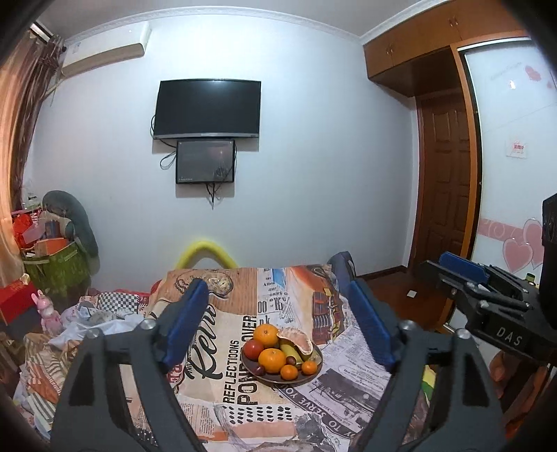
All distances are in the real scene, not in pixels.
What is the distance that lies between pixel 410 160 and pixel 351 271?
142.4 cm

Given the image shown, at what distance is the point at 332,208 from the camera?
174.0cm

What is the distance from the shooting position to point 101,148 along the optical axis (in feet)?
3.53

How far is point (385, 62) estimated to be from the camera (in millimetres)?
1320

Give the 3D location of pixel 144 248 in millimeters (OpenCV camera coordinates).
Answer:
(-974, 176, 1324)

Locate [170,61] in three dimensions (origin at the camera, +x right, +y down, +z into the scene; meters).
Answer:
(-0.813, -1.214, 1.096)

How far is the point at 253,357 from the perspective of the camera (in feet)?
1.39

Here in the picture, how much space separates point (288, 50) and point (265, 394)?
206.1 centimetres

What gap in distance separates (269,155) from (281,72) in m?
0.71

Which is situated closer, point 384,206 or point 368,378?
point 368,378

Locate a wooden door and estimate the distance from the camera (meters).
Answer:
(447, 188), 1.586 meters

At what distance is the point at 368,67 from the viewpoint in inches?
60.99

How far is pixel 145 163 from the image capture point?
1224 mm

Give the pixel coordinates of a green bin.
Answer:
(56, 268)

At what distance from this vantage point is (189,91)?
1.15 metres

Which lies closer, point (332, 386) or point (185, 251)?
point (332, 386)

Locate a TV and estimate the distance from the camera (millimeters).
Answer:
(207, 110), 1223 millimeters

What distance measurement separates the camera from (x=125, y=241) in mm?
1263

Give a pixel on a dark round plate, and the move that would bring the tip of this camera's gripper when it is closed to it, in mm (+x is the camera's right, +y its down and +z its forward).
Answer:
(299,381), offset (46, 307, 239)

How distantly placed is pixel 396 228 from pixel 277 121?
5.320ft

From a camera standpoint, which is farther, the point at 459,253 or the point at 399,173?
the point at 399,173

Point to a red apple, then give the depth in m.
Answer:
(253, 348), 0.431 m

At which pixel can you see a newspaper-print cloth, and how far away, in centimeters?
(223, 393), 32.8 centimeters
